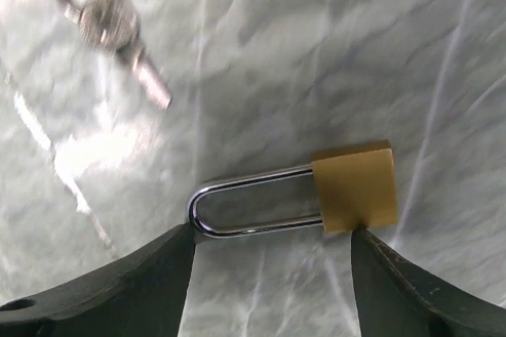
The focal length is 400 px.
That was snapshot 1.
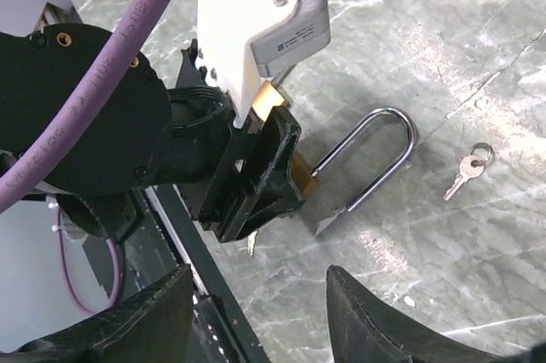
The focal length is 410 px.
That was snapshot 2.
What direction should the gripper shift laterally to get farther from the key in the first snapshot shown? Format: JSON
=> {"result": "right"}
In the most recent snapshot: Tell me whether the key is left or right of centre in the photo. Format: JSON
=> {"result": "right"}
